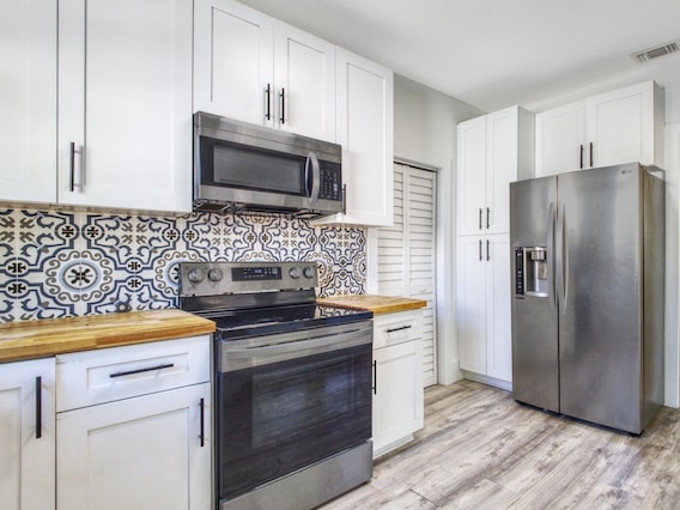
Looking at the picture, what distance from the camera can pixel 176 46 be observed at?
1.72 m

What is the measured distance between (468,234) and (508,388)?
1.37 m

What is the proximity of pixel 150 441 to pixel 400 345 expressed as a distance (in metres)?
1.36

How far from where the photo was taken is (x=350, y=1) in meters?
2.17

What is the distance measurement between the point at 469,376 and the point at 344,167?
2.43 m

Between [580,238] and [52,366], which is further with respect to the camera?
[580,238]

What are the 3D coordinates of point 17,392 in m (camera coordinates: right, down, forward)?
(-0.99, 0.42, 1.23)

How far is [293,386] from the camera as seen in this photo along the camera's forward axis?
174 cm

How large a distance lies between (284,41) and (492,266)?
7.85 ft

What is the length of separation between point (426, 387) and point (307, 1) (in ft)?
10.0

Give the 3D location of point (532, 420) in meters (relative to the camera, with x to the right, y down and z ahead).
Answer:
(1.37, 1.17, 2.78)

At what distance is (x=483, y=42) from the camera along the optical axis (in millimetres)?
2574

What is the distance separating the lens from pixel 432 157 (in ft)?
11.2

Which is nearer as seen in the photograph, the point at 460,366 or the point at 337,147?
the point at 337,147

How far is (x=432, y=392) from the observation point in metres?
3.37

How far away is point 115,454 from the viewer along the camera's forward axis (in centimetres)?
140

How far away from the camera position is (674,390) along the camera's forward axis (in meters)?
2.93

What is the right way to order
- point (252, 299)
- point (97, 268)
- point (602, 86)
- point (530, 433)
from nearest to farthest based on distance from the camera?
point (97, 268), point (252, 299), point (530, 433), point (602, 86)

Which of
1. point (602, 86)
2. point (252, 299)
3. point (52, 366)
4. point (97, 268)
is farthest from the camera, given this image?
point (602, 86)

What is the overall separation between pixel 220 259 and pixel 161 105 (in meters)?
0.82

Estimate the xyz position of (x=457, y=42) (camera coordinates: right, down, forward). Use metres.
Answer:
(0.79, -1.43, 2.58)

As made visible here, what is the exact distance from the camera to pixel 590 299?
262 centimetres

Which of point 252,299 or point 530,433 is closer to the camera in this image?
point 252,299
